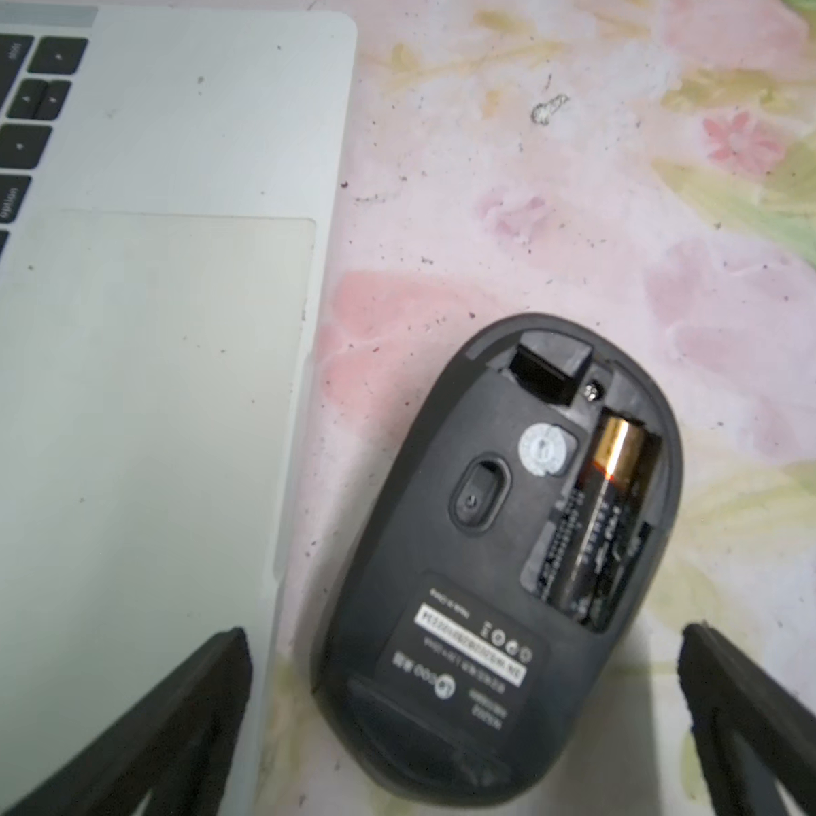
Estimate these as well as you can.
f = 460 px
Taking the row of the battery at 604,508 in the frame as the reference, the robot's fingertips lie below it.
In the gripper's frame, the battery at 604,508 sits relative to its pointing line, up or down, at 2.7 centimetres up.
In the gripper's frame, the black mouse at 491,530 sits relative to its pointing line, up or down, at 2.6 centimetres up.
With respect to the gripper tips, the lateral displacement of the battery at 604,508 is 2.8 centimetres to the right.
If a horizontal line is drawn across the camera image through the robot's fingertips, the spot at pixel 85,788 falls below it.
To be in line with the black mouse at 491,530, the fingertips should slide 0.5 centimetres to the right.
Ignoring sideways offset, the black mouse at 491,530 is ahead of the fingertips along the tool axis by 0.7 centimetres.
